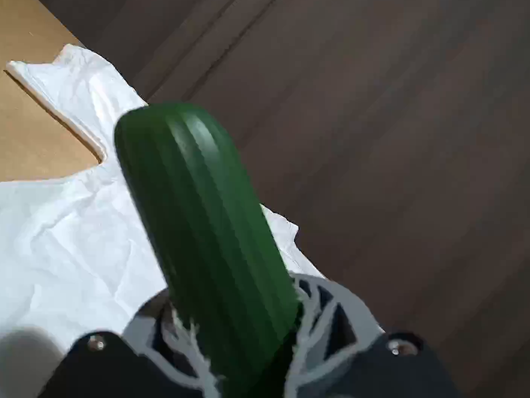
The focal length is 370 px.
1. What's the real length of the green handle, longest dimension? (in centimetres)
7.2
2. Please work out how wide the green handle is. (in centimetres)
2.9
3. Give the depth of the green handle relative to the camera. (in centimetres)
8.7
